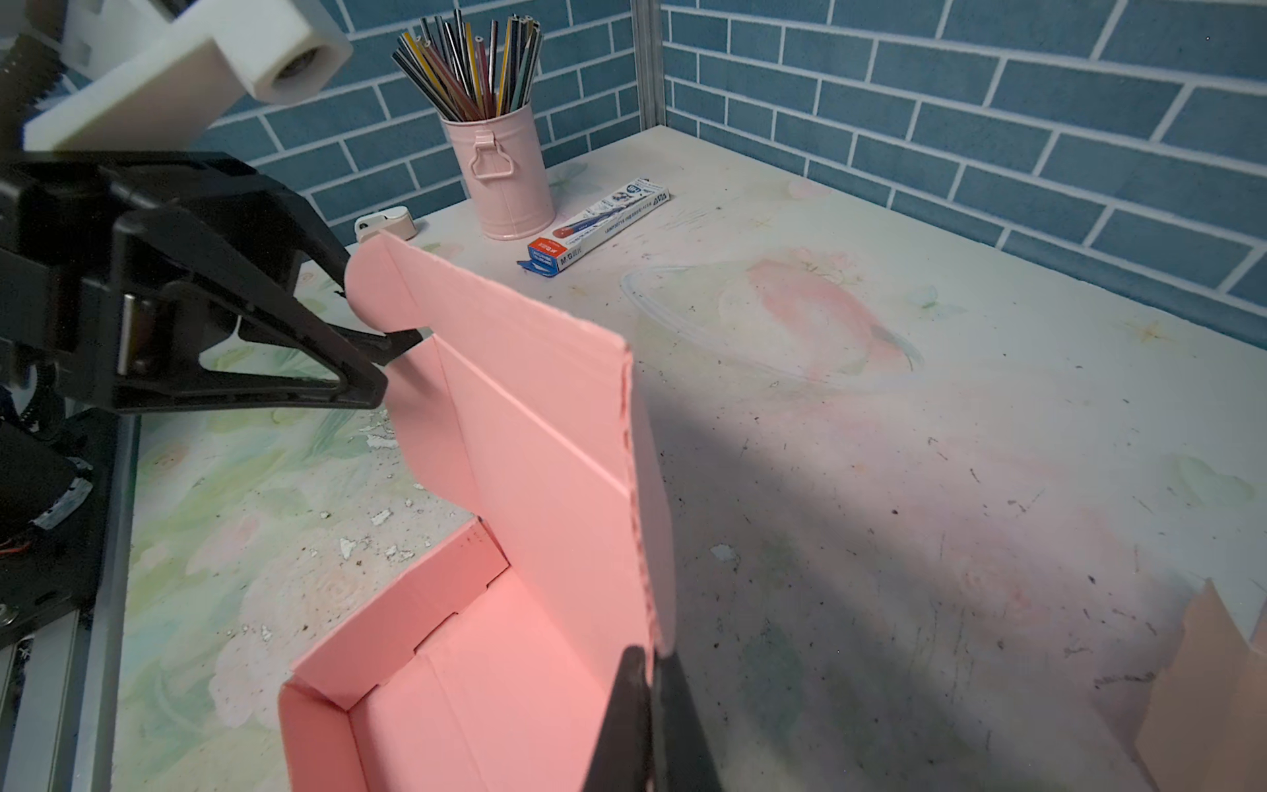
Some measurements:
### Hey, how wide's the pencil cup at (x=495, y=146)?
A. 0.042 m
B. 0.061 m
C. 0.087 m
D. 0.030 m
C.

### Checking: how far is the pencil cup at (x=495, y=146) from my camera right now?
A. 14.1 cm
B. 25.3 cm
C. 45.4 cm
C.

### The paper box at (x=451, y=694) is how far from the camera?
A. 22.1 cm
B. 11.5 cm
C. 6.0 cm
A.

